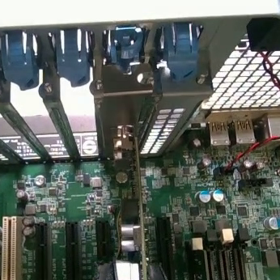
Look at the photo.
Operator: in the picture how much farther away pixel <22, 171> is than pixel <11, 121>
[cm] Number only.
Robot: 8.1
Operator: Say the depth of pixel <239, 170>. [cm] Number only.
Robot: 23.4
Operator: Now determine: pixel <164, 67> or pixel <233, 236>, which is farther from the camera?
Robot: pixel <233, 236>
Operator: Checking: how far is pixel <43, 190> from my camera right now, in cm? Number only.
Robot: 21.8
Operator: Report the depth value at pixel <94, 139>. [cm] Number only.
Robot: 23.0
Operator: how far is pixel <239, 170> from pixel <94, 139> in real life
[cm] Number only.
Robot: 10.6
Operator: Tell me how far it is between pixel <22, 171> and pixel <164, 67>. [cm] Number only.
Robot: 14.0
